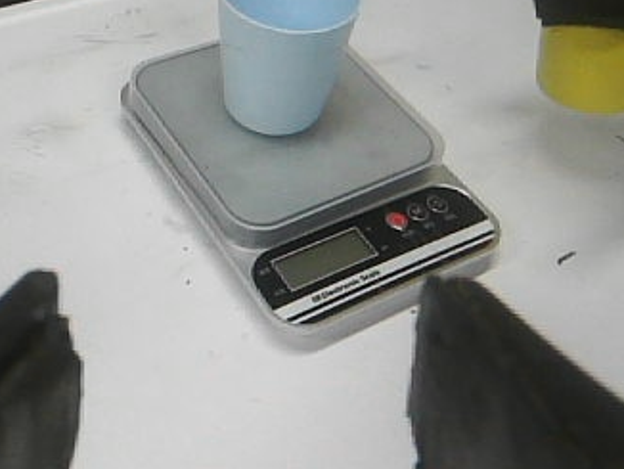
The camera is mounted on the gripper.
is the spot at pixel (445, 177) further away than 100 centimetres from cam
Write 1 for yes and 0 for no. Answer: 0
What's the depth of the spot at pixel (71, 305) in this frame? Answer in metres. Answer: Roughly 0.469 metres.
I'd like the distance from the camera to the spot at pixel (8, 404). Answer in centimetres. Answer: The spot at pixel (8, 404) sits about 9.4 centimetres away.
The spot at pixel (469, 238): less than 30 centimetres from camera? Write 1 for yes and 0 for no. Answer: 0
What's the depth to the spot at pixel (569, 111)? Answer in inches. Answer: It's about 24.6 inches away.
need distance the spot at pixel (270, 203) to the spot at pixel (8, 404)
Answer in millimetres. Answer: They're about 393 millimetres apart.
